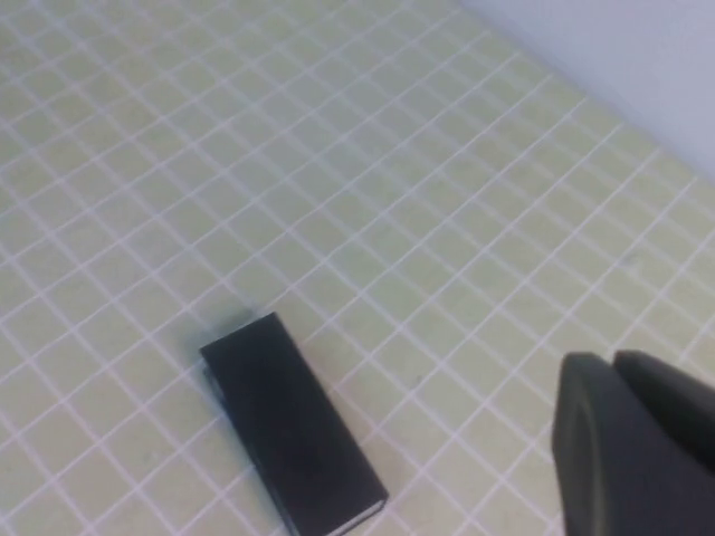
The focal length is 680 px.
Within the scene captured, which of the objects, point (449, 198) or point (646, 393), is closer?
point (646, 393)

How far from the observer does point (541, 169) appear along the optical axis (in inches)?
29.33

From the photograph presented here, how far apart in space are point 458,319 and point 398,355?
0.232 ft

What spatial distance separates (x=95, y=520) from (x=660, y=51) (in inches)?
26.39

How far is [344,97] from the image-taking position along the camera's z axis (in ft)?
2.574

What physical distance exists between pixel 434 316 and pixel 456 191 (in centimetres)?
15.9

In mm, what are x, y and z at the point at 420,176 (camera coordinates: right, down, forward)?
(70, -113, 727)

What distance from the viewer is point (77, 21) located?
818mm

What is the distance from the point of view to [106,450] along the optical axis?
53.5 cm

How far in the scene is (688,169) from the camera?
0.753m

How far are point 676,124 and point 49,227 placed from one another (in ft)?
2.111

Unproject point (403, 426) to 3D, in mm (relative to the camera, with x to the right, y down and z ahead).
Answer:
(41, 120, 564)

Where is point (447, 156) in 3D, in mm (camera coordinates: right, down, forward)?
(101, -138, 746)

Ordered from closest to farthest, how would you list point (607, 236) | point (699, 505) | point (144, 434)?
1. point (699, 505)
2. point (144, 434)
3. point (607, 236)

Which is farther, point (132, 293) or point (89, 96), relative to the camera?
point (89, 96)

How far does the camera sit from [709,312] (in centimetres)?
65.7

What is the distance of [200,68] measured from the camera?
791 mm

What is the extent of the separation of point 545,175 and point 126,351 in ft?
1.530

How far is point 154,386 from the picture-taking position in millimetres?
568

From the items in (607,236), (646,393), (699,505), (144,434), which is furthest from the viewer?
(607,236)

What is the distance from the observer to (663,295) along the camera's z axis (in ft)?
2.184

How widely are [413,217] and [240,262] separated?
18.3 cm

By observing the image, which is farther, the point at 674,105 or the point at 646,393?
the point at 674,105
